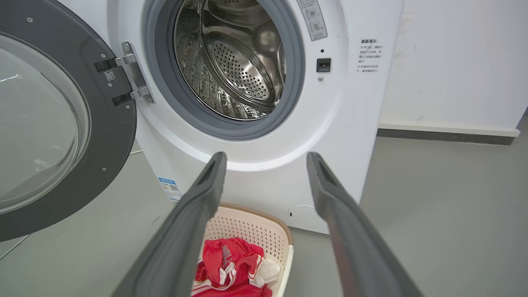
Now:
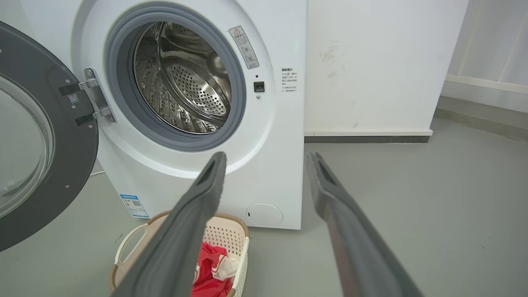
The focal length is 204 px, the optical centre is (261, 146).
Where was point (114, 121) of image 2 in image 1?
[152, 102]
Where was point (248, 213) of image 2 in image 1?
[290, 213]
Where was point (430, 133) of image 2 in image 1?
[516, 133]
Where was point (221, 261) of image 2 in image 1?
[259, 266]
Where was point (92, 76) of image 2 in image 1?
[130, 51]
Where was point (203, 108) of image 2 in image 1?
[245, 90]
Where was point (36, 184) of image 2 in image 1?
[73, 166]
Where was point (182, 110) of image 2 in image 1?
[222, 92]
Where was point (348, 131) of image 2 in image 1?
[409, 124]
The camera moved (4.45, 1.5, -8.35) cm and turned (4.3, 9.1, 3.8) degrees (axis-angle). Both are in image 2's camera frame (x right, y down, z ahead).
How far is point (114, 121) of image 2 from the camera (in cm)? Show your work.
Match in image 1: (152, 102)
Lens distortion: small
Corrected for the turn = (152, 102) rotated by (-4.3, -9.1, -3.8) degrees = (105, 123)
Disparity in x = 105 − 114 = -9 px, too small to triangulate
Depth by eye ≈ 55.0 cm
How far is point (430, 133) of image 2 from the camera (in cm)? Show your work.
Match in image 1: (516, 133)
Lens distortion: too large to triangulate
Depth by eye ≈ 102.0 cm
